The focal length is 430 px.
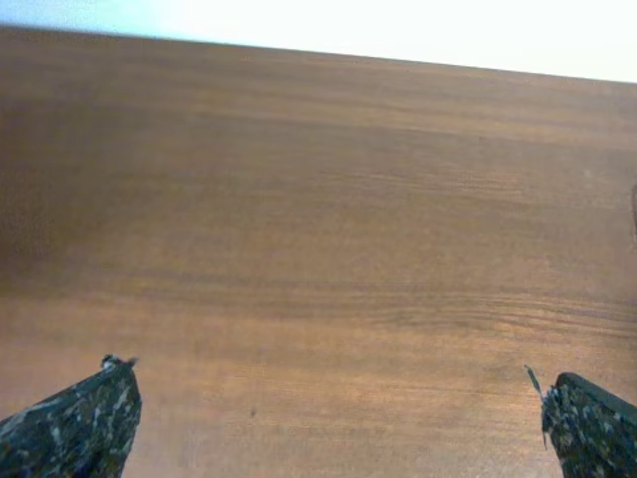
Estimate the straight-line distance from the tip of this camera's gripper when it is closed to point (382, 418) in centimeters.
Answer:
32.3

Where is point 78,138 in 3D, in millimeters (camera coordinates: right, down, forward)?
(-296, -125, 557)

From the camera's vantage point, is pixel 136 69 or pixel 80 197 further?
pixel 136 69

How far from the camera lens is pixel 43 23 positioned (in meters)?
0.67

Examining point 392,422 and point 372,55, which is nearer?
point 392,422

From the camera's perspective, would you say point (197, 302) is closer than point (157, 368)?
No

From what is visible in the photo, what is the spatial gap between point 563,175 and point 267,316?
405mm

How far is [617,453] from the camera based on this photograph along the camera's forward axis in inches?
2.79

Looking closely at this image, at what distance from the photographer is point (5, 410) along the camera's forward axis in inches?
15.61

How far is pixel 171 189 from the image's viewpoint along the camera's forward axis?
0.52m

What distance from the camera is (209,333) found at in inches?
16.87

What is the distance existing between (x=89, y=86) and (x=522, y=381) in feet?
2.11

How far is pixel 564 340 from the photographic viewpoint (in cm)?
41.9

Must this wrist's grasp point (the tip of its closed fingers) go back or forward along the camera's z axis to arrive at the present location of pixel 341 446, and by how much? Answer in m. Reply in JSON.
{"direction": "forward", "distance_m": 0.281}

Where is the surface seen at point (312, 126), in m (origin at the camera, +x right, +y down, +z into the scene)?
(-0.007, -0.147, 0.566)

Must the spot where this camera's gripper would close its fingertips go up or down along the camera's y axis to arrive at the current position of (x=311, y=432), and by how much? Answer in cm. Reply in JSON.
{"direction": "down", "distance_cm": 13.7}

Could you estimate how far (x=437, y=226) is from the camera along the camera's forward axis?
48.8cm

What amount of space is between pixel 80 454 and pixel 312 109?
54.6cm

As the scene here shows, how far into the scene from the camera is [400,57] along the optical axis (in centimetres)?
64.2

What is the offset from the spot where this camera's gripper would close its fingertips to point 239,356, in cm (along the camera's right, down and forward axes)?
(-8.1, 7.8, 32.3)

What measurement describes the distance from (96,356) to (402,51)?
0.56m

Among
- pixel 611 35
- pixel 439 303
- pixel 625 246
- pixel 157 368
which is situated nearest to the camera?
pixel 157 368

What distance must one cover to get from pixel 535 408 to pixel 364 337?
0.17 metres

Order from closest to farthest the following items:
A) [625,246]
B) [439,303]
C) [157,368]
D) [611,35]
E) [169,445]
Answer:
[169,445] → [157,368] → [439,303] → [625,246] → [611,35]

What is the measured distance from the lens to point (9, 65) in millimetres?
625

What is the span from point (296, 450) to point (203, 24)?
1.913ft

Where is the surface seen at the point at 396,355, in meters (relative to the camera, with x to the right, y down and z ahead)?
(0.076, 0.113, 0.415)
